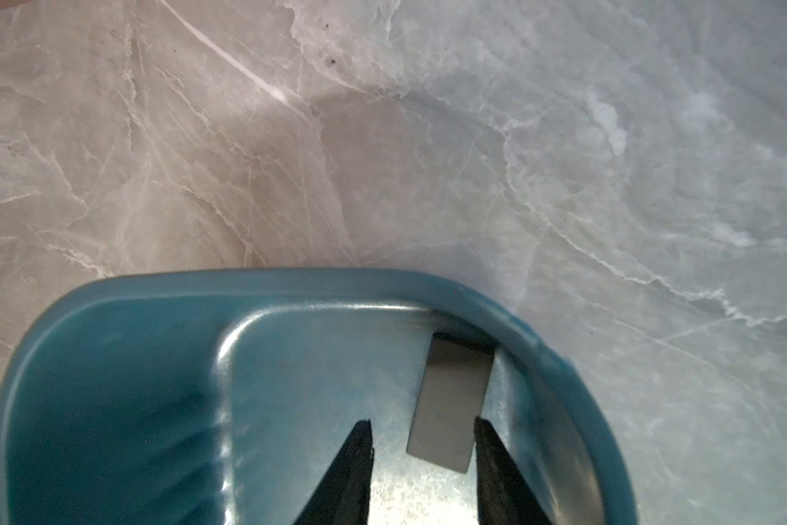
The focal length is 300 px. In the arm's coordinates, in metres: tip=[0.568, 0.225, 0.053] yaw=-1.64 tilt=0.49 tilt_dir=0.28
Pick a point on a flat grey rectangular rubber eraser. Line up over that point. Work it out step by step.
Flat grey rectangular rubber eraser: pixel (450, 403)
Spot straight below the gripper: (434, 407)
Gap right in the picture ≈ 0.006 m
Gap up in the picture ≈ 0.002 m
Picture right, in the arm's axes = (cos(yaw), sin(yaw)) = (cos(-1.64), sin(-1.64)) = (-0.069, -0.998)
Picture up, in the arm's axes = (-sin(yaw), cos(yaw)) = (0.998, -0.069)
Move = gap right × picture right + gap up × picture up = 0.006 × (-0.069, -0.998) + 0.002 × (0.998, -0.069) = (0.002, -0.006) m
Goal = tip + move = (0.568, 0.225) + (0.002, -0.006) = (0.570, 0.219) m
Length of the move = √(0.002² + (-0.006)²) = 0.006 m
Lined up before the move (within 0.02 m)? 0.006 < 0.02, so yes
